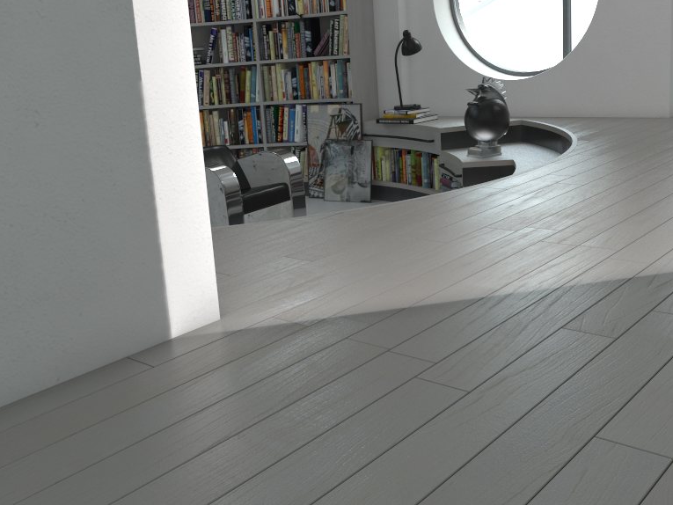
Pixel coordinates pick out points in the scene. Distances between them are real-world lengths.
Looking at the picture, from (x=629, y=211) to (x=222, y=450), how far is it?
2056mm

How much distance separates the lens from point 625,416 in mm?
1412

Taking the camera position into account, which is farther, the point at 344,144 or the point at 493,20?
the point at 493,20

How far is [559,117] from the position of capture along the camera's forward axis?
6.11 metres

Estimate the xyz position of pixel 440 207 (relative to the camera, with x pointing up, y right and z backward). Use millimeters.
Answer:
(187, 426, -3204)

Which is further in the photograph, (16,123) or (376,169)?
(376,169)

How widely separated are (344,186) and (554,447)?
5695 millimetres

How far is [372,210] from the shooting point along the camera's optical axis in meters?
3.23

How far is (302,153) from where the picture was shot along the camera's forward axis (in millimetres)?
7243

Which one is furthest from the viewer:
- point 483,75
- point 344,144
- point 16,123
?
point 344,144

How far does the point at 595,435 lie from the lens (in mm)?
1362

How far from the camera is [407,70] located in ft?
22.7

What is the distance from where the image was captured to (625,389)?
1516mm

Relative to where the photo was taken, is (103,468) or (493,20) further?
(493,20)

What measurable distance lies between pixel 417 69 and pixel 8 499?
20.0ft

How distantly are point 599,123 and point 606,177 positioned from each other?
2145 millimetres

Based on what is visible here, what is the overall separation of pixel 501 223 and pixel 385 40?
4.40 meters

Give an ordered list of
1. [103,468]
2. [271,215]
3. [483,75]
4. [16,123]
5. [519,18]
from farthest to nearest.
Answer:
1. [519,18]
2. [483,75]
3. [271,215]
4. [16,123]
5. [103,468]

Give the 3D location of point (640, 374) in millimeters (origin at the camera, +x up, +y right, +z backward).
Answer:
(-240, 603, -1574)

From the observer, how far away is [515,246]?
8.35ft

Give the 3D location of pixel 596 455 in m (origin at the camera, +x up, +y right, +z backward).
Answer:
(-0.33, 0.42, -1.29)

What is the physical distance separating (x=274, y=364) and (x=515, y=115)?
5.11 m

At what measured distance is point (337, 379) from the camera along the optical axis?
1.64 meters
